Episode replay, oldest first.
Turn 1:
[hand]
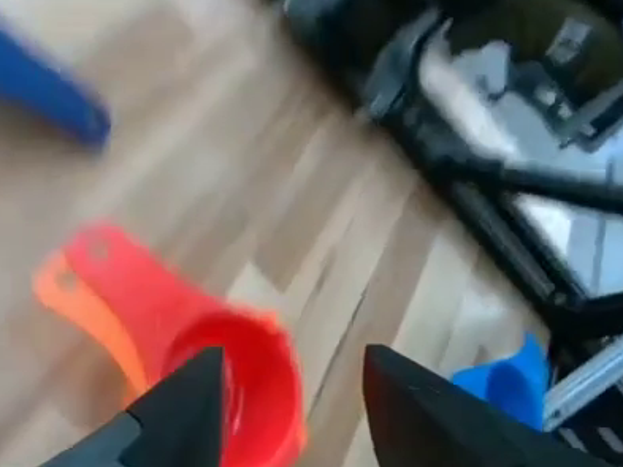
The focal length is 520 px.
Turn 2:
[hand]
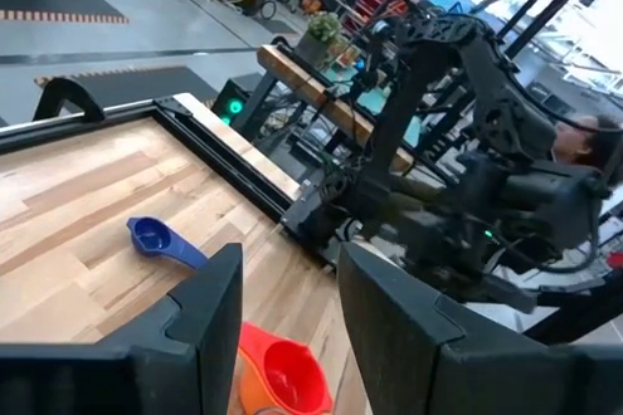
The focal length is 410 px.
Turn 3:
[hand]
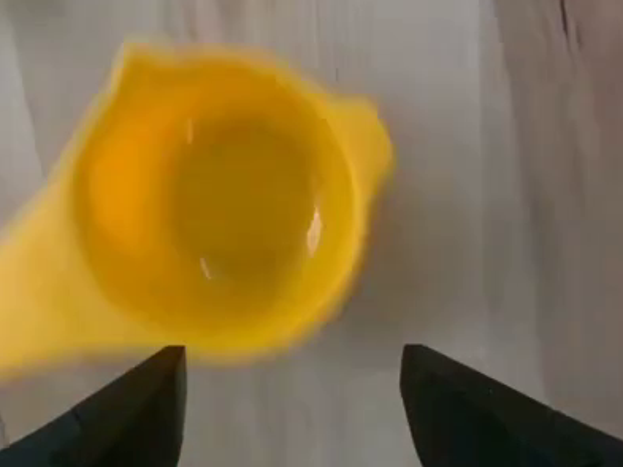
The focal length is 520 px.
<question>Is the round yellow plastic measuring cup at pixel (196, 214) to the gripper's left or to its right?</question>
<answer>Left</answer>
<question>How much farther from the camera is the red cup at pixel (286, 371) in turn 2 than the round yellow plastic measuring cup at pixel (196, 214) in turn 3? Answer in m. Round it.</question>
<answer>0.29 m</answer>
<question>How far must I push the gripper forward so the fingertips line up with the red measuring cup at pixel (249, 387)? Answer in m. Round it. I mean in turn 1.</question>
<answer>0.14 m</answer>
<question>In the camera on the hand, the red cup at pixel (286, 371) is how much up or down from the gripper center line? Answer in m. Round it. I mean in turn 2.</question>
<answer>0.28 m down</answer>
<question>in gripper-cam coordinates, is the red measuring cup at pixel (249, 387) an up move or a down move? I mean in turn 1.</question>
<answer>Down</answer>
